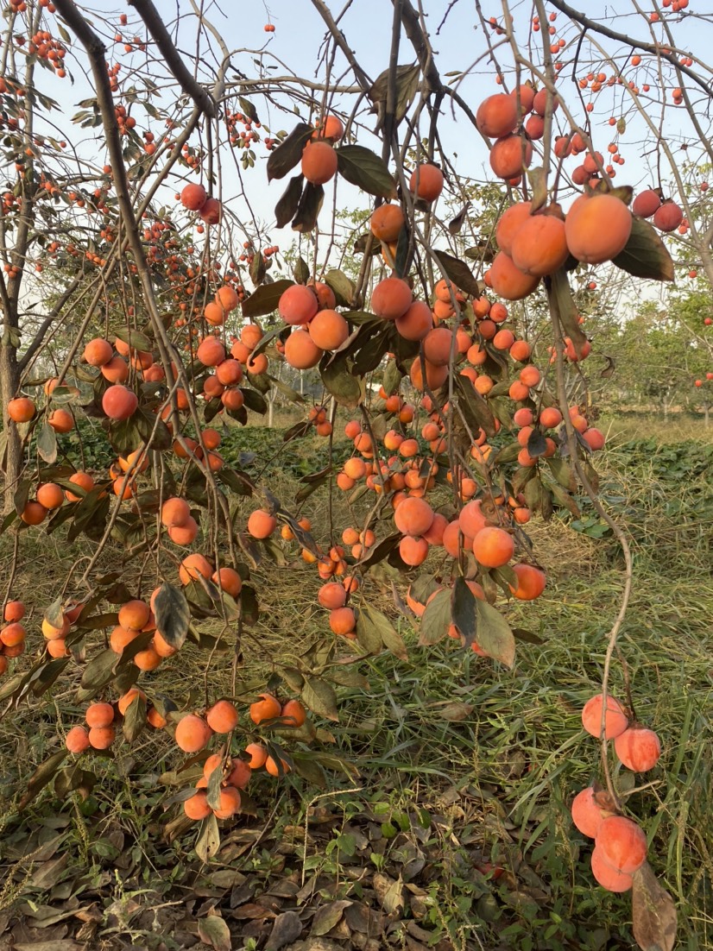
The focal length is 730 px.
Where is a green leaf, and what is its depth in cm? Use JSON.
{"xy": [565, 308], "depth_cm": 65.1}
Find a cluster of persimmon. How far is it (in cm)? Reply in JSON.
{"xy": [600, 803], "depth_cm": 81.4}
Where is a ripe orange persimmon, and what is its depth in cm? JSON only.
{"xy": [597, 227], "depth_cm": 61.9}
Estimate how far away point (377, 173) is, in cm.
93.1
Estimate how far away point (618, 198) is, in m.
0.64
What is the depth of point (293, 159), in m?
0.92
